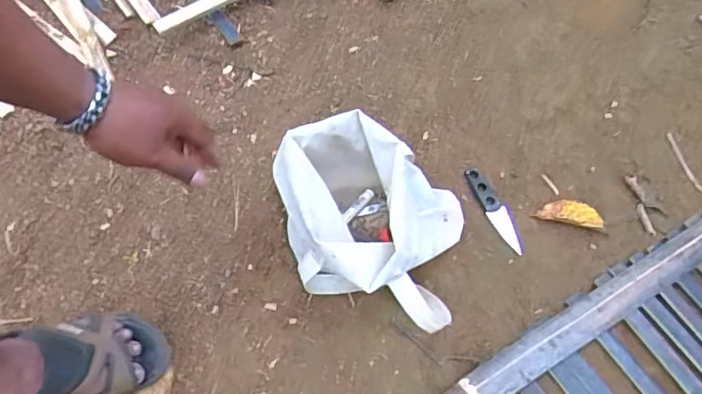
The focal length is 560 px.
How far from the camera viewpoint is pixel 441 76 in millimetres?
988

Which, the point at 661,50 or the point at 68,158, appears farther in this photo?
the point at 661,50

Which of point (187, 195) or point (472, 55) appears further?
point (472, 55)

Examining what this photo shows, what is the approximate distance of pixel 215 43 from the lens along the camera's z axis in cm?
99.2

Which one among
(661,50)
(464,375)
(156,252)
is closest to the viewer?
(464,375)

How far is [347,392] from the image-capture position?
0.749 m

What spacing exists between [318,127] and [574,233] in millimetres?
424

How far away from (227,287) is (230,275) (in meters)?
0.018

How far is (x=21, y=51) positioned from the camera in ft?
1.294

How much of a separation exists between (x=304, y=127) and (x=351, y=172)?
0.119m

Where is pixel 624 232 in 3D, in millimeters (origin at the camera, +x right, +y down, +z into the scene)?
(417, 54, 857)

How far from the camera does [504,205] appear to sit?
86.4 cm

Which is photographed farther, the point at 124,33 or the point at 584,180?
the point at 124,33

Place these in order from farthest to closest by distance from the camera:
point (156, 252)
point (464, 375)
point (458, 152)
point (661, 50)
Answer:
1. point (661, 50)
2. point (458, 152)
3. point (156, 252)
4. point (464, 375)

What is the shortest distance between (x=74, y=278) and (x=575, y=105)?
2.761 ft

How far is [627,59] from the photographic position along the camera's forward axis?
3.337 feet

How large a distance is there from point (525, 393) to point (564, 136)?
42.4 centimetres

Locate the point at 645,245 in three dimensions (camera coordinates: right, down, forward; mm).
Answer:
(444, 73, 846)

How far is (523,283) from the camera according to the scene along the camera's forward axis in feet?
2.714

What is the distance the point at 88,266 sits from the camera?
2.677 feet

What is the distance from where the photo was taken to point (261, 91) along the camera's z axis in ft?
3.156

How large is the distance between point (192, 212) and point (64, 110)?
443 millimetres

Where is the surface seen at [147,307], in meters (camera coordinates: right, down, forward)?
(-0.289, 0.157, 0.800)
